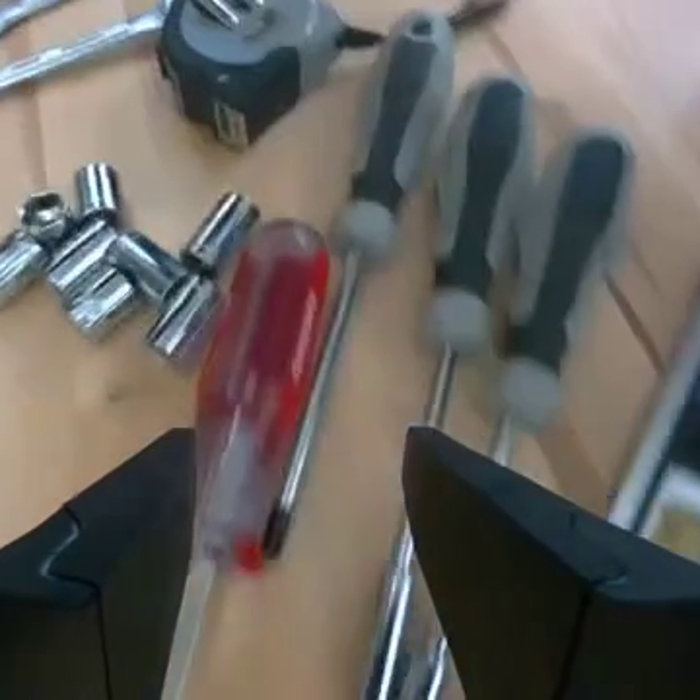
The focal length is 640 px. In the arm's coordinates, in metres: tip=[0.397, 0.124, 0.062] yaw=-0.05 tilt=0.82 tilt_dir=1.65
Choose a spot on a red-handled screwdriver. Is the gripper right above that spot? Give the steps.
Red-handled screwdriver: pixel (255, 370)
Going straight down, the gripper lands at: (334, 527)
Error right in the image ≈ -0.019 m
Error up in the image ≈ 0.038 m
Image right, in the arm's axes = (cos(yaw), sin(yaw)) = (cos(-0.05), sin(-0.05)) = (0.999, -0.050)
Image up, in the arm's axes = (-sin(yaw), cos(yaw)) = (0.050, 0.999)
Move = error right * image right + error up * image up = -0.019 * (0.999, -0.050) + 0.038 * (0.050, 0.999) = (-0.017, 0.039) m
Target = tip + move = (0.397, 0.124) + (-0.017, 0.039) = (0.380, 0.163) m
Length of the move = sqrt((-0.017)^2 + 0.039^2) = 0.043 m
Lined up (within 0.02 m)? 0.043 >= 0.02, so no
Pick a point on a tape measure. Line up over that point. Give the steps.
Tape measure: pixel (238, 47)
Going straight down, the gripper lands at: (334, 527)
Error right in the image ≈ -0.026 m
Error up in the image ≈ 0.161 m
Image right, in the arm's axes = (cos(yaw), sin(yaw)) = (cos(-0.05), sin(-0.05)) = (0.999, -0.050)
Image up, in the arm's axes = (-sin(yaw), cos(yaw)) = (0.050, 0.999)
Move = error right * image right + error up * image up = -0.026 * (0.999, -0.050) + 0.161 * (0.050, 0.999) = (-0.018, 0.162) m
Target = tip + move = (0.397, 0.124) + (-0.018, 0.162) = (0.379, 0.286) m
Length of the move = sqrt((-0.018)^2 + 0.162^2) = 0.163 m
Lined up before moving (within 0.02 m)? 0.163 >= 0.02, so no
